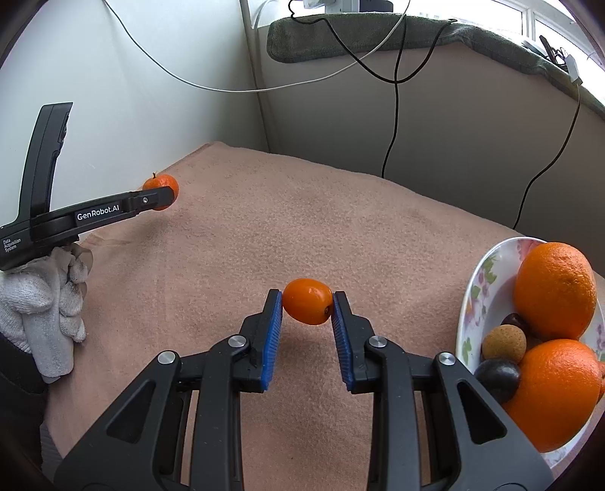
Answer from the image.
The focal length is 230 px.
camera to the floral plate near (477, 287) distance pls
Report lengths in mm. 108 millimeters
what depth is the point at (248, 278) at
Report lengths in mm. 167 millimeters
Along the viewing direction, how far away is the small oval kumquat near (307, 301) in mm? 112 millimeters
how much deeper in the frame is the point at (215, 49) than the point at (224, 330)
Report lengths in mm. 127 millimeters
